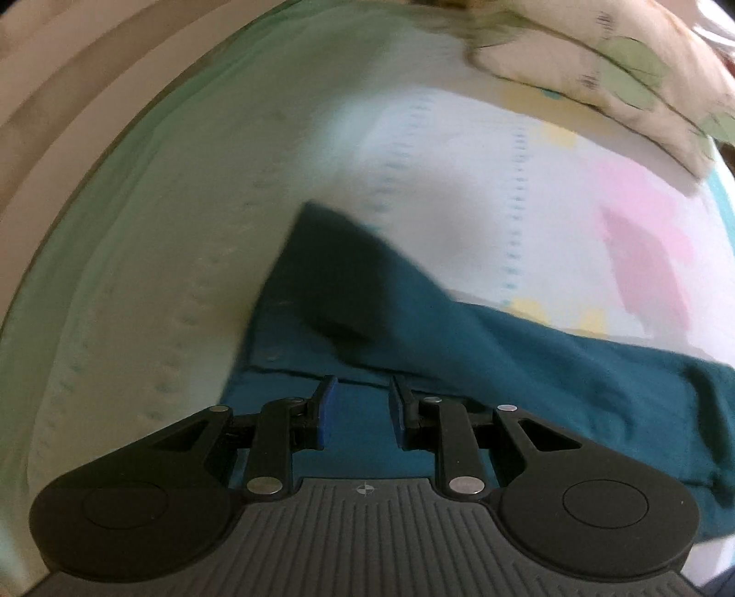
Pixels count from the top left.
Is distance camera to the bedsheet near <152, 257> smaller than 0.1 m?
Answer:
No.
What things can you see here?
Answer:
A teal garment, a patterned bedsheet, a pillow and a black gripper.
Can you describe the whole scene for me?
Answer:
A teal-blue garment that looks like pants lies partly folded on a bed covered with a pale sheet patterned in green, pink, yellow and blue. A cream pillow with green round shapes rests at the top right. A black two-fingered gripper reaches in from the bottom, over the garment.
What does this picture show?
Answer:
A black gripper is held over a teal-blue piece of clothing lying on a bed with a pale, colourfully patterned sheet.
